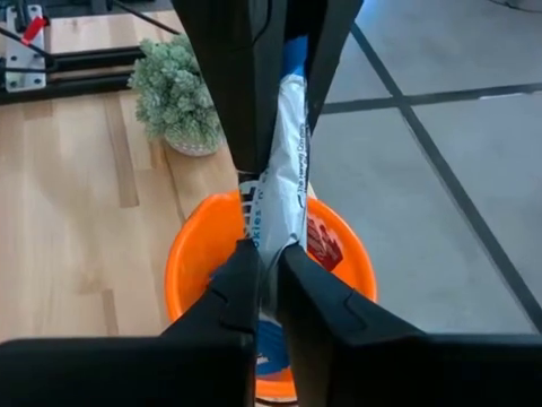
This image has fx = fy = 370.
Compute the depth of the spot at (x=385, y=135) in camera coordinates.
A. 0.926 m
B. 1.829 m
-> B.
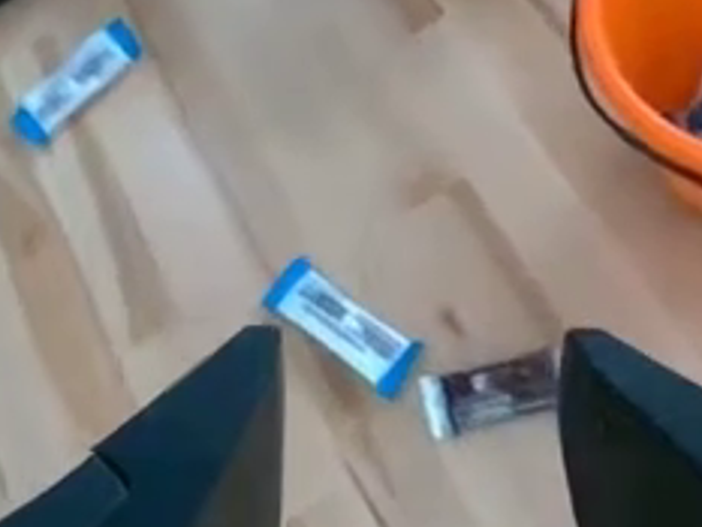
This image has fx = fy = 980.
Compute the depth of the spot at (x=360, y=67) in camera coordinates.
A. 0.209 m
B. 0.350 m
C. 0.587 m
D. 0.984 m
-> C.
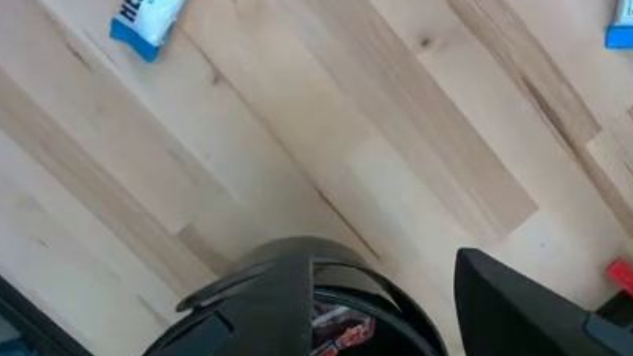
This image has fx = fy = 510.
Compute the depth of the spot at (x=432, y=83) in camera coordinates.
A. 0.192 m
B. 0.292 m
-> B.
